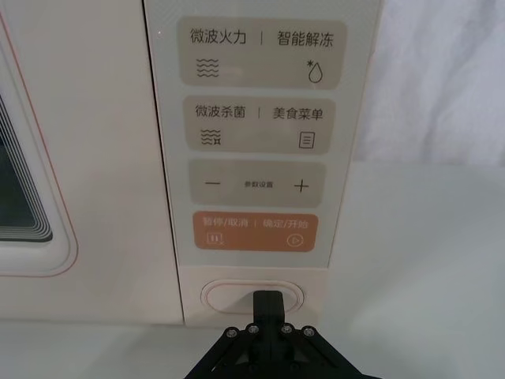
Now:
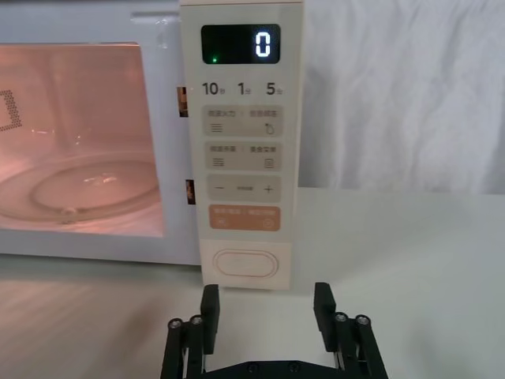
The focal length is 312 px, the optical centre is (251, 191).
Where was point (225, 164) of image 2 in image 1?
[224, 141]
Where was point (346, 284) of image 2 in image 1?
[387, 306]
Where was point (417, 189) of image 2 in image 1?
[431, 160]
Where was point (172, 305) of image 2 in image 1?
[138, 359]
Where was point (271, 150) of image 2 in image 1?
[314, 115]
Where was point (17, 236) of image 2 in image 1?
out of view
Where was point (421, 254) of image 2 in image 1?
[471, 253]
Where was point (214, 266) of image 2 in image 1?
[202, 302]
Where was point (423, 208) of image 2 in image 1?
[453, 186]
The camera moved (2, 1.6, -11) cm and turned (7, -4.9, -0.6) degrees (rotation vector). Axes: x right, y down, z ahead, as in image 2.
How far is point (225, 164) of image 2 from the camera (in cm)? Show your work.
Match in image 1: (224, 141)
Lens distortion: small
Corrected for the turn = (224, 141) rotated by (-7, 4.9, 0.6) degrees = (251, 180)
Shift in x = 251 − 225 = 26 px
Pixels from centre = 251 − 251 = 0 px
Depth = (focal length × move right − pixels from centre × move ahead) / shift = (312 × 2 − 0 × (-11)) / 26 = (624 − 0) / 26 = 624 / 26 = 24.0 cm
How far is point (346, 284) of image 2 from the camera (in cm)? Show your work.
Match in image 1: (387, 306)
Lens distortion: small
Corrected for the turn = (387, 306) rotated by (-7, 4.9, 0.6) degrees = (428, 360)
Shift in x = 428 − 346 = 82 px
Pixels from centre = 428 − 251 = 177 px
Depth = (focal length × move right − pixels from centre × move ahead) / shift = (312 × 2 − 177 × (-11)) / 82 = (624 − (-1947)) / 82 = 2571 / 82 = 31.4 cm
